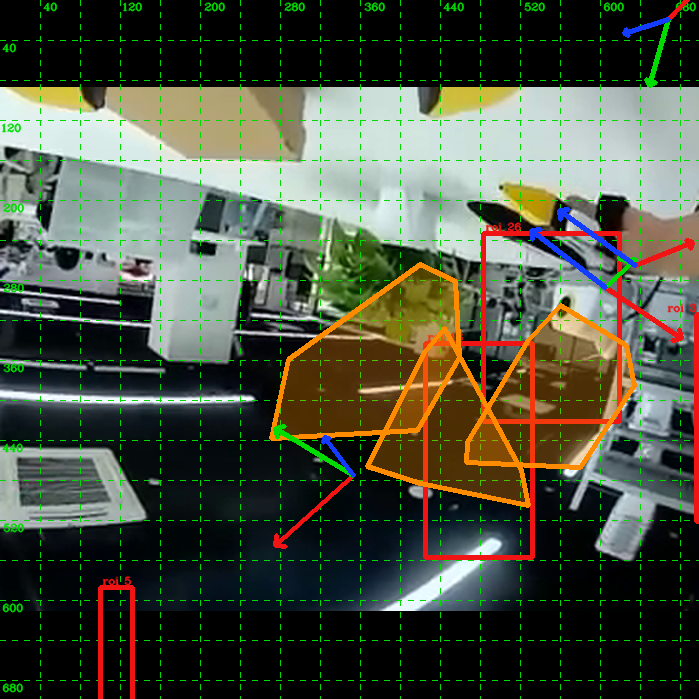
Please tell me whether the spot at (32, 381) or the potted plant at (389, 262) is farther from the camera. the spot at (32, 381)
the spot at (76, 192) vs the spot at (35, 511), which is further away the spot at (35, 511)
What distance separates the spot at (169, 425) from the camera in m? 3.61 meters
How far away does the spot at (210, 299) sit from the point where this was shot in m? 4.90 meters
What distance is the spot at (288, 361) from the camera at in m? 5.19 meters
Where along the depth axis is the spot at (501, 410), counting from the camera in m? 5.40 meters
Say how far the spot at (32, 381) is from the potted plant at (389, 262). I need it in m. 4.50 meters
